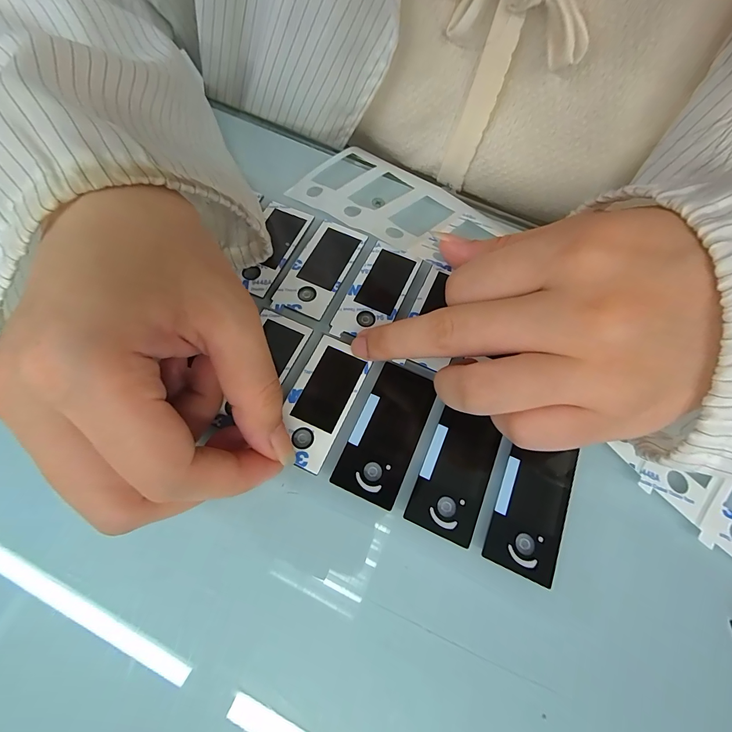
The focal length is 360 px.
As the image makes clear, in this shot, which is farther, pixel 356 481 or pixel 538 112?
pixel 538 112

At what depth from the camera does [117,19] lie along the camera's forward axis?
0.17 meters

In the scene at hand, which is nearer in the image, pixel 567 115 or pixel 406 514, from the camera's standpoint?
pixel 406 514

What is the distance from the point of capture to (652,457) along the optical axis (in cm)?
12.9

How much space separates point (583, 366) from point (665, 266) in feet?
0.11

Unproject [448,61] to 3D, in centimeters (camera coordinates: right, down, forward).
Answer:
(4.4, -16.3, 19.4)

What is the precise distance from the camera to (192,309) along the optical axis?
0.376 ft

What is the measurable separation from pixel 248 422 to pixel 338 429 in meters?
0.04

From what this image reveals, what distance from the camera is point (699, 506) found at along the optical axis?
0.15 metres

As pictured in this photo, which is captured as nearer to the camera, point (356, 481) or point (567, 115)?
point (356, 481)

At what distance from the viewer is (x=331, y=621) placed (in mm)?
766

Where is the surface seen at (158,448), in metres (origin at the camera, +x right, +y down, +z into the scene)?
(-0.059, 0.023, 0.102)

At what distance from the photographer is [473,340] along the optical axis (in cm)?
12.2

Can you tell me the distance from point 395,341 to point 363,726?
0.83 metres

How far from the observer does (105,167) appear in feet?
0.37

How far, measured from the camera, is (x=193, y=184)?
12.9 cm

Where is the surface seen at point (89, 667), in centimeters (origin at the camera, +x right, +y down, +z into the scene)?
(-68.9, 75.1, 90.2)

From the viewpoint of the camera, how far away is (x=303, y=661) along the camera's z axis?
73.4cm

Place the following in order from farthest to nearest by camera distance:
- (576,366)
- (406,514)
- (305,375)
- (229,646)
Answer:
(229,646) > (305,375) > (406,514) > (576,366)

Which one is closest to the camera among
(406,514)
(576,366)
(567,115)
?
(576,366)

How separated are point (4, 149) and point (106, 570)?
2.846 ft

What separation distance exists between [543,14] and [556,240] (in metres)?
0.14
